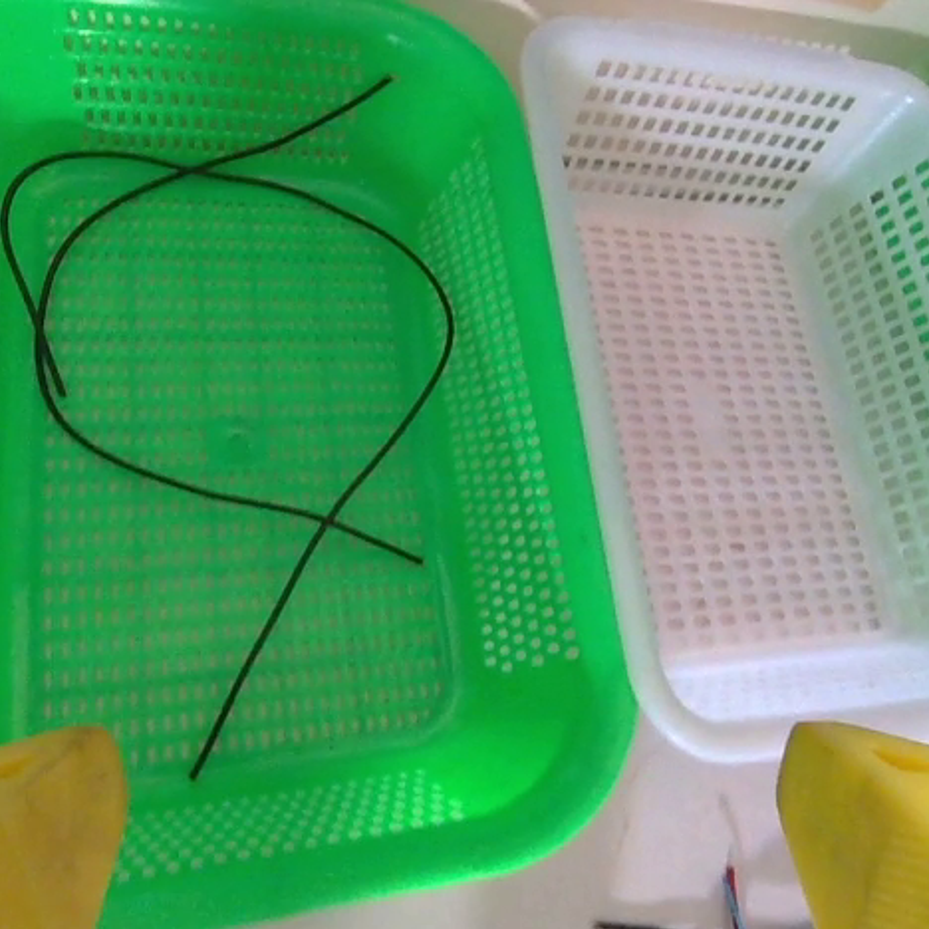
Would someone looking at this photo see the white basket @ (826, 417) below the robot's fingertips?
no
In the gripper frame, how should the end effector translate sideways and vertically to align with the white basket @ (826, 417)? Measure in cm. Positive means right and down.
+23.1, +10.0
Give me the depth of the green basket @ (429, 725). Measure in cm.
35.2
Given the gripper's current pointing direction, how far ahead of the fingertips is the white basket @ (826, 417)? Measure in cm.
37.1
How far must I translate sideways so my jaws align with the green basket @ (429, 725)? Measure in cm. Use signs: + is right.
-0.7
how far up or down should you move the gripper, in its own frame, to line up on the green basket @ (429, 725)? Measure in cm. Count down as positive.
+18.2
